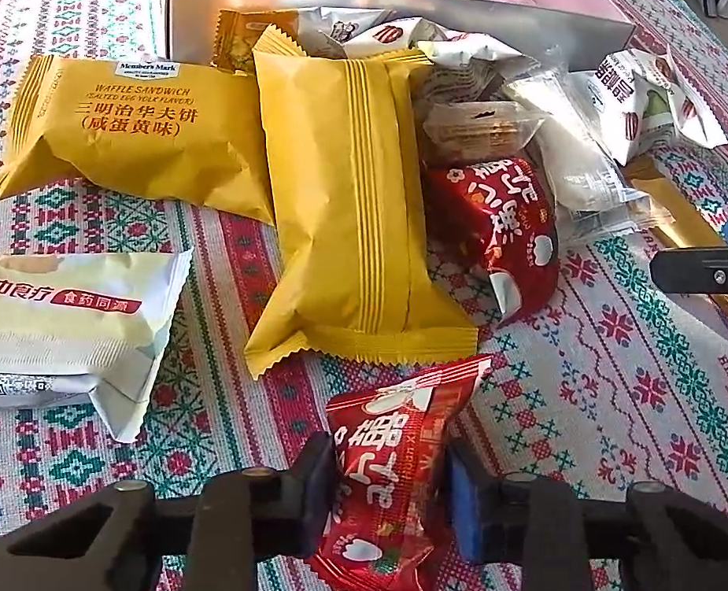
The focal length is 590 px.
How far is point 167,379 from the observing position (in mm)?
171

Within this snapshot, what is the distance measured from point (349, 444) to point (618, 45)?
0.283m

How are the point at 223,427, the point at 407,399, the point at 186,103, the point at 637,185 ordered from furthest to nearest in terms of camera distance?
the point at 637,185 → the point at 186,103 → the point at 223,427 → the point at 407,399

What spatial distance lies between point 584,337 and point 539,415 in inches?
1.61

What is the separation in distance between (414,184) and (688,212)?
153 millimetres

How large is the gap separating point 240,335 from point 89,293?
5.1 cm

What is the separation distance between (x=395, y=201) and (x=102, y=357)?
93 millimetres

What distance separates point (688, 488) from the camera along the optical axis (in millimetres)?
175

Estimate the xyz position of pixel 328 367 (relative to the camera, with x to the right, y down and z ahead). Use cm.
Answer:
(-1.1, 2.3, 18.4)

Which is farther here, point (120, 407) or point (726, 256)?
point (726, 256)

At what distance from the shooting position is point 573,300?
0.213m

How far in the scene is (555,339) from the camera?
7.86 inches

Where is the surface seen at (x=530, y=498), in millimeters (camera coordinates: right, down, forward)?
(28, 34, 92)

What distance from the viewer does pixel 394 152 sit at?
0.552ft

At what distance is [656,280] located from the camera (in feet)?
0.693

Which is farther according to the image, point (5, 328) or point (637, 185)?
point (637, 185)

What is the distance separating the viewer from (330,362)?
0.185 m

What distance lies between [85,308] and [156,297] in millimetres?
23

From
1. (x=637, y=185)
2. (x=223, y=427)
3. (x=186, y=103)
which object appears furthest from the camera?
(x=637, y=185)

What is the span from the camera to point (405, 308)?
171 millimetres

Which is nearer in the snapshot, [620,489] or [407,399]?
[407,399]

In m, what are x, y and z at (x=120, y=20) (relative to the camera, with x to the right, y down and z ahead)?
(-0.131, -0.148, 0.270)

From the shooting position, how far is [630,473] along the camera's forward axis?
175mm
